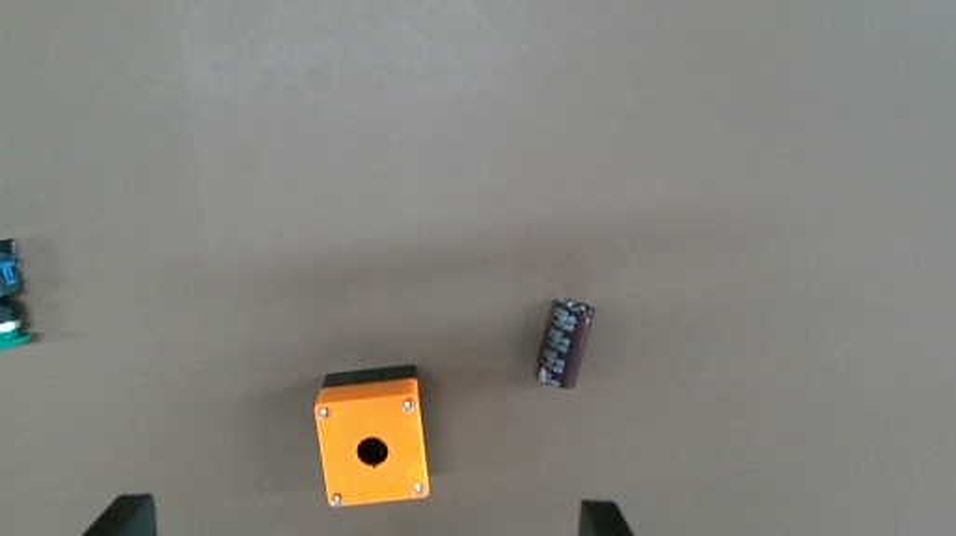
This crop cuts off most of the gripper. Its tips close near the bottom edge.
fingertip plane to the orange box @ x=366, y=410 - 13 in
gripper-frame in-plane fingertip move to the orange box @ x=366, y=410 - left: 1 in, down: 3 in
